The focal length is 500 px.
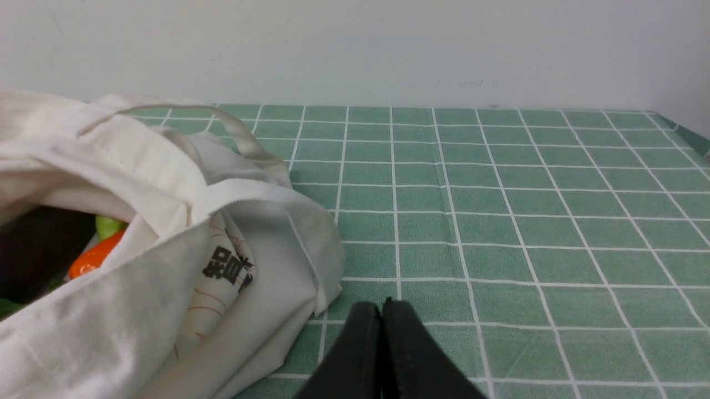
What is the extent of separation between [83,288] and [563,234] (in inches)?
14.03

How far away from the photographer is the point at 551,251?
0.40 meters

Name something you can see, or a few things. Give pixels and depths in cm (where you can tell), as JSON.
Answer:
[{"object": "orange pepper", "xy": [94, 256]}, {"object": "bag", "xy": [166, 249], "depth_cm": 22.0}]

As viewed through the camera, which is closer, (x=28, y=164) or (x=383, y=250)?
(x=28, y=164)

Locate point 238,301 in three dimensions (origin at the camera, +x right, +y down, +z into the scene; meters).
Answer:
(-0.072, 0.052, 0.285)

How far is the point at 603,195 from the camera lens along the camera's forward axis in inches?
18.25

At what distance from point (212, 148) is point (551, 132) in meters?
0.36

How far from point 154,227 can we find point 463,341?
206 mm

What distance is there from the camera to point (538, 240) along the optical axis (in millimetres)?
414

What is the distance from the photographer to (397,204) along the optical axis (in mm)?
450

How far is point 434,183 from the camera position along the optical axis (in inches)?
18.80

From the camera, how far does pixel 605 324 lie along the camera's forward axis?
1.135 feet

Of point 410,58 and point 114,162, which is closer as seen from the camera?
point 114,162

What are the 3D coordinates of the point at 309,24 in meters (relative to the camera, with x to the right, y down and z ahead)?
(-0.059, -0.196, 0.537)

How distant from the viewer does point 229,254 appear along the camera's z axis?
0.889ft

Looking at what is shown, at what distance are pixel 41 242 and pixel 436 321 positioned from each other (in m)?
0.26

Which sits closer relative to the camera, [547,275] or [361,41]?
[547,275]

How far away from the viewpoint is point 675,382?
1.017 ft
